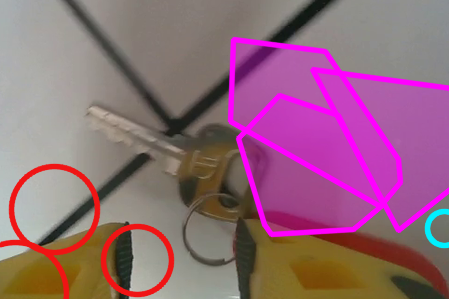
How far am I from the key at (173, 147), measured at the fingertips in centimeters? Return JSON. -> {"answer_cm": 2.4}
